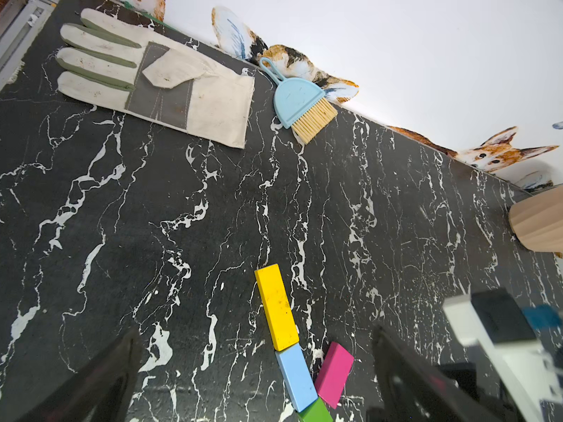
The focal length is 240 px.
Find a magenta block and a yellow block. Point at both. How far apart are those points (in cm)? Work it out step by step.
Magenta block: pixel (330, 381), depth ≈ 28.5 cm
Yellow block: pixel (269, 280), depth ≈ 29.6 cm
Offset across the image ≈ 13.3 cm
Depth offset = 29.6 − 28.5 = 1.1 cm
Total distance = √(offset across the image² + depth offset²) = √(13.3² + 1.1²) = 13.3 cm
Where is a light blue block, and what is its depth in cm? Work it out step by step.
Position in the image: (302, 391)
Edge pixels: (285, 382), (309, 373)
Span in pixels = √((309 − 285)² + (382 − 373)²) = 26 px
Physical span ≈ 3.0 cm
Depth = focal length × physical span / span in pixels = 240 × 3.0 / 26 = 27.7 cm
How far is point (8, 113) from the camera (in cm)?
26.3
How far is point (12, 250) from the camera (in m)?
0.231
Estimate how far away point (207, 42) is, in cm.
41.7
